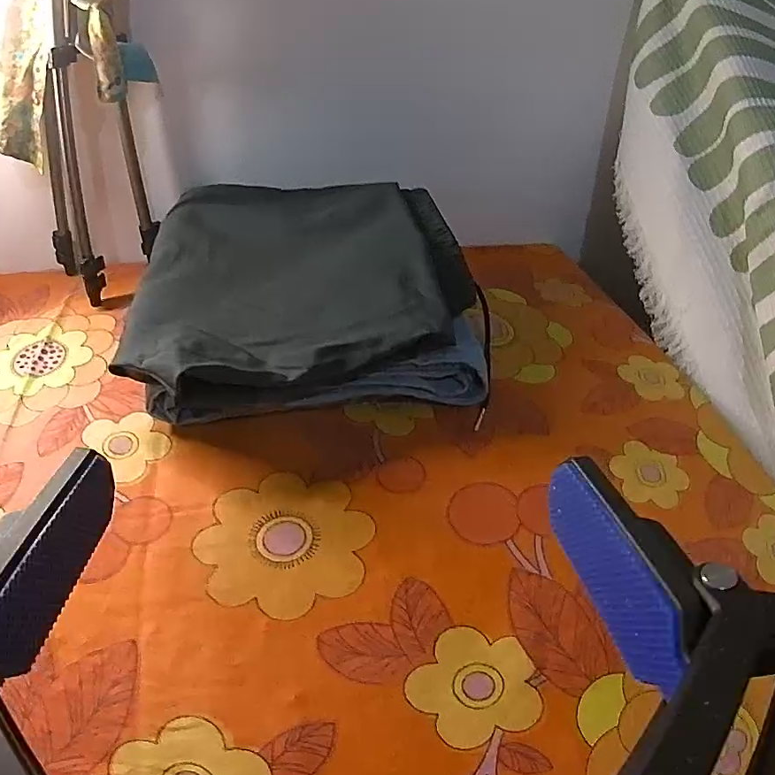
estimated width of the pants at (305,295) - 26.0 centimetres
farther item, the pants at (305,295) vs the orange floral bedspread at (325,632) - the pants
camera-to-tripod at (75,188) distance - 47.2 centimetres
